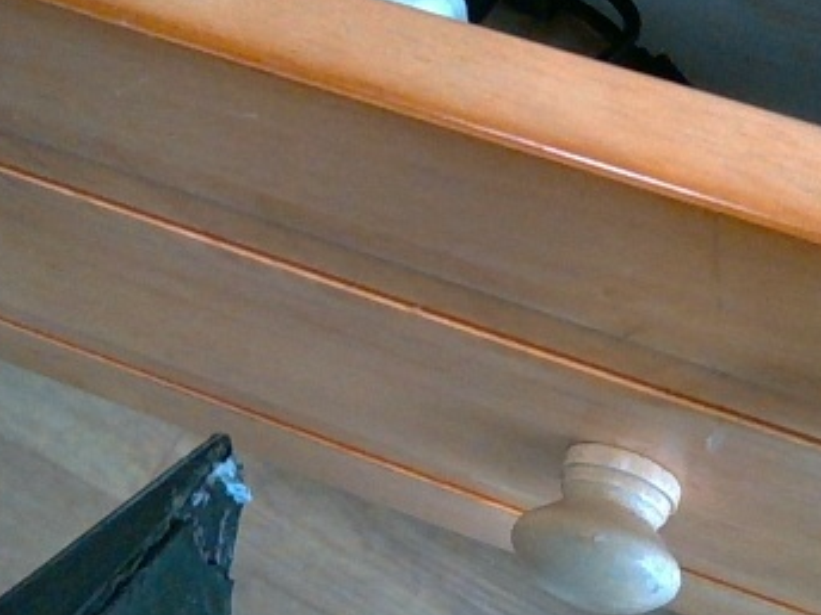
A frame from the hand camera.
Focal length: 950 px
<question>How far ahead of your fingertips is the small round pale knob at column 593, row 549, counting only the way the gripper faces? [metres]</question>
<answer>0.012 metres</answer>
